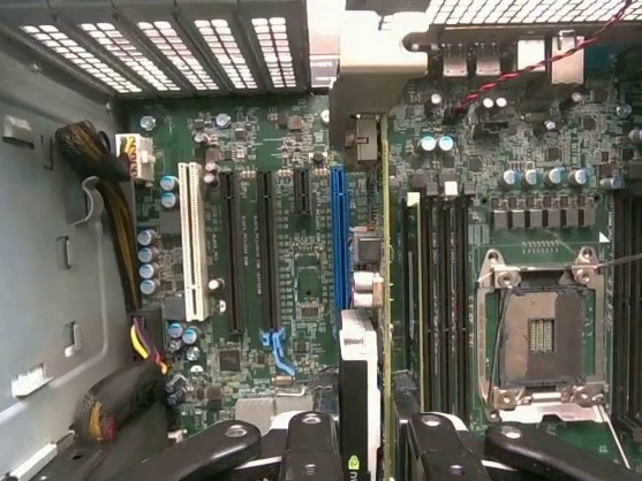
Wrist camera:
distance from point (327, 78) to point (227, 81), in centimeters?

about 5.0 centimeters

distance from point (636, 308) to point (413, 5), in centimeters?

about 21.8 centimeters

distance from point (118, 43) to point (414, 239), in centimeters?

about 16.2 centimeters

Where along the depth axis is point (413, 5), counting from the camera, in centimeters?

about 15.4 centimeters

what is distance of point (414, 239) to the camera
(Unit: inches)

about 9.5 inches

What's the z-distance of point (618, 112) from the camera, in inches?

about 10.0 inches

